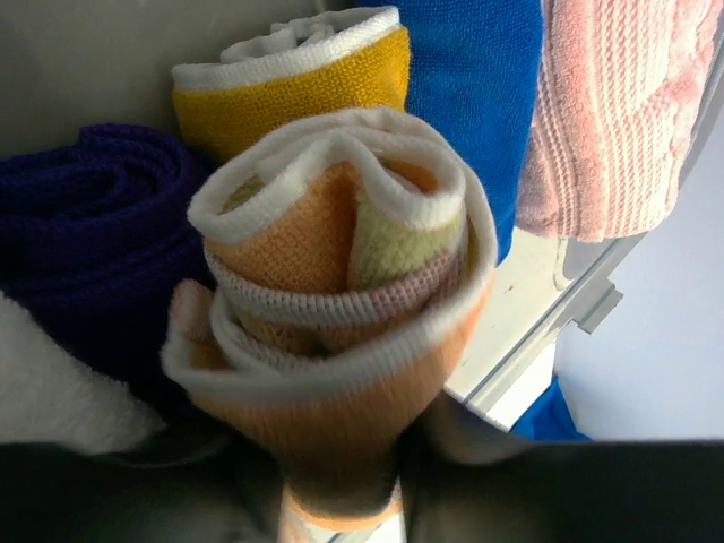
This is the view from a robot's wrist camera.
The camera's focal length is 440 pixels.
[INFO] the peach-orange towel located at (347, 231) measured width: 4.7 centimeters
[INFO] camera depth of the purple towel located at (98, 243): 9.1 centimeters
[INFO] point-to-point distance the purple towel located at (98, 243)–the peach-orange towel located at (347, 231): 5.6 centimeters
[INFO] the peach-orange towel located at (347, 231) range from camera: 7.3 centimeters
